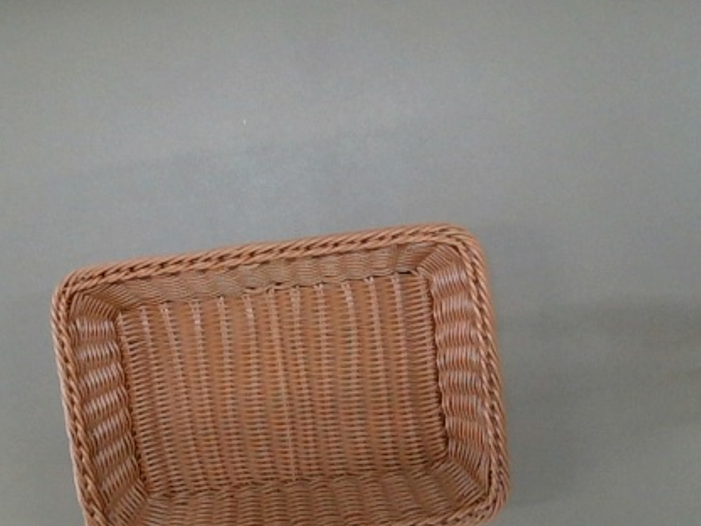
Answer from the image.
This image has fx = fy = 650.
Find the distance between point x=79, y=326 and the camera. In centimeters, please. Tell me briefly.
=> About 51.0 cm.
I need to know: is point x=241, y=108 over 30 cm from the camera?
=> Yes.
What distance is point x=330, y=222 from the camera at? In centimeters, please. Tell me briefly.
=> Depth: 57.2 cm.
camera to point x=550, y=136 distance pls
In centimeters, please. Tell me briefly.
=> 58.7 cm, roughly.
